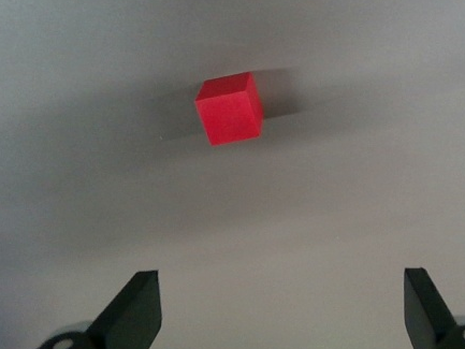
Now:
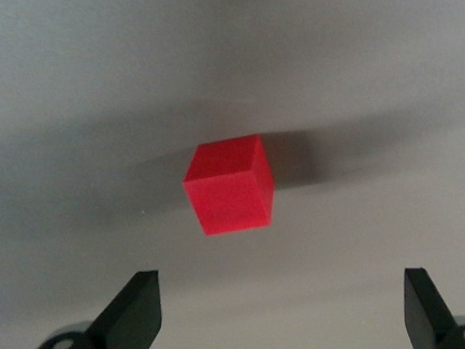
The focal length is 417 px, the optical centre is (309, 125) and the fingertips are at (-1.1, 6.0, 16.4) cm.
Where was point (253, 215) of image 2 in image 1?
[247, 128]
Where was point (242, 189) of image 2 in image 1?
[238, 105]
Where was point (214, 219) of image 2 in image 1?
[218, 131]
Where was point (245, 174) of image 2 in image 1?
[241, 93]
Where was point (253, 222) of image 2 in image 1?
[248, 135]
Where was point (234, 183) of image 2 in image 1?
[233, 100]
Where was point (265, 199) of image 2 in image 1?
[256, 116]
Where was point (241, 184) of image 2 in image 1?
[237, 101]
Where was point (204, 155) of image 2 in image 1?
[209, 85]
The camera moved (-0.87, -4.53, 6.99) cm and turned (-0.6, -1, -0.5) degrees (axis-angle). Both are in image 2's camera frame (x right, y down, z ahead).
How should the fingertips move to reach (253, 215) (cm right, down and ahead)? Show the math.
In image 1: (247, 128)
Lens distortion: small
With the camera's turn undone = (247, 128) rotated by (0.6, 1, 0.5) degrees = (254, 123)
Disparity in y = 123 - 215 = -92 px
Pixels from centre = 123 - 125 = -2 px
Depth = (focal length * move down - pixels from centre * move ahead) / disparity = (417 * (-4.53) - (-2) * 6.99) / (-92) = (-1889.01 - (-13.98)) / (-92) = -1875.03 / (-92) = 20.4 cm
Right of the camera = (x - centre x) * depth / focal length = (253 - 309) * 20.4 / 417 = -2.7 cm
Down from the camera = (y - centre y) * depth / focal length = (215 - 125) * 20.4 / 417 = 4.4 cm
From the fingertips = (right, down, depth) - fingertips = (-2.7, 4.4, 20.4) - (-1.1, 6.0, 16.4) = (-1.6, -1.6, 4.0) cm
Would the fingertips close on that exact spot? no
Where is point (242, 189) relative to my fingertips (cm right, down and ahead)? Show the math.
In image 1: (238, 105)
Lens distortion: small
With the camera's turn undone = (238, 105) rotated by (0.6, 1, 0.5) degrees = (246, 100)
Disparity in y = 100 - 189 = -89 px
Pixels from centre = 100 - 125 = -25 px
Depth = (focal length * move down - pixels from centre * move ahead) / disparity = (417 * (-4.53) - (-25) * 6.99) / (-89) = (-1889.01 - (-174.75)) / (-89) = -1714.26 / (-89) = 19.3 cm
Right of the camera = (x - centre x) * depth / focal length = (242 - 309) * 19.3 / 417 = -3.1 cm
Down from the camera = (y - centre y) * depth / focal length = (189 - 125) * 19.3 / 417 = 3.0 cm
From the fingertips = (right, down, depth) - fingertips = (-3.1, 3.0, 19.3) - (-1.1, 6.0, 16.4) = (-2.0, -3.0, 2.9) cm
Would the fingertips close on that exact spot? no
